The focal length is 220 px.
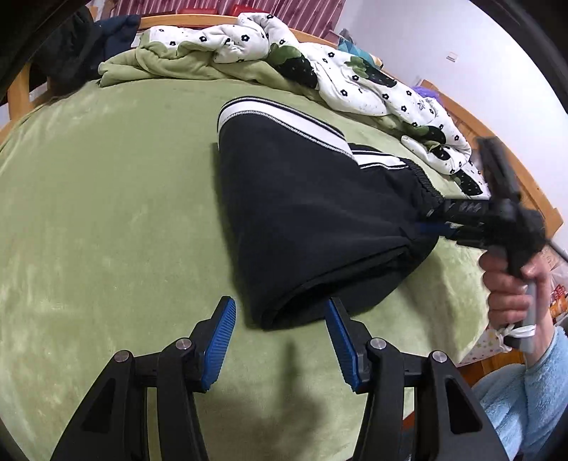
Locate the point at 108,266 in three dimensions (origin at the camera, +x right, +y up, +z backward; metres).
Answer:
(-0.152, -0.017, -0.149)

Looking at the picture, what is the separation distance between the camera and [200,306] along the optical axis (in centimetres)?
16.2

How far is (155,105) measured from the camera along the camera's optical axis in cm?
33.7

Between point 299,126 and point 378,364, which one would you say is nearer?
point 378,364

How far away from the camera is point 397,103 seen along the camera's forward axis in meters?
0.597

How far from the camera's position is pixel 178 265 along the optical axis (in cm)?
17.5

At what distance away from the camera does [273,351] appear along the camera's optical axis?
0.520ft

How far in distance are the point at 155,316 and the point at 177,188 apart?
0.479 ft

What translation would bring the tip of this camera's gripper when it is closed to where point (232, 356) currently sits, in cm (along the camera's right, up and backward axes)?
(-3.6, -4.7, -1.7)

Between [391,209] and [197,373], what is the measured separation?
1.049 feet

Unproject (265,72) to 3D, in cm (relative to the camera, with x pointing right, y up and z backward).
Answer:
(-4.9, 55.4, -53.2)

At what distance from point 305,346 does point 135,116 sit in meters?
0.469

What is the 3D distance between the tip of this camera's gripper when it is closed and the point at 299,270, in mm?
28

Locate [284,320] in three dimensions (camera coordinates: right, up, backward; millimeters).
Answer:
(3, -59, -169)

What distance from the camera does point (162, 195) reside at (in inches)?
8.33

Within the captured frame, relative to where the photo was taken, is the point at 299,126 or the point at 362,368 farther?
the point at 299,126

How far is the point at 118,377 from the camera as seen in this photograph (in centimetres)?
5.2

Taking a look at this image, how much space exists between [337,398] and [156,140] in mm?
395

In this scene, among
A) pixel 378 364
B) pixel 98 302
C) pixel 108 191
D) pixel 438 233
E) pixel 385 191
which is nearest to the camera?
pixel 378 364

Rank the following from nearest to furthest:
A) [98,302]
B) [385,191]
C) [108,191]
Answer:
[98,302], [108,191], [385,191]

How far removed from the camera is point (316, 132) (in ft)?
0.886

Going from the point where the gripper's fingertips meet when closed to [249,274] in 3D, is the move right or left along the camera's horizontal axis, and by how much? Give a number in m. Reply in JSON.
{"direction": "left", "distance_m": 0.023}

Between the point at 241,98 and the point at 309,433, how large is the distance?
0.370 metres

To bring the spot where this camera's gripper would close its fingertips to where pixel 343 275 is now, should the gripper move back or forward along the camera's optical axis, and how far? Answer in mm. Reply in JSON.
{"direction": "forward", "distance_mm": 26}

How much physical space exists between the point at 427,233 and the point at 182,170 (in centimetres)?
31.9

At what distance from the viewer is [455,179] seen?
0.735 meters
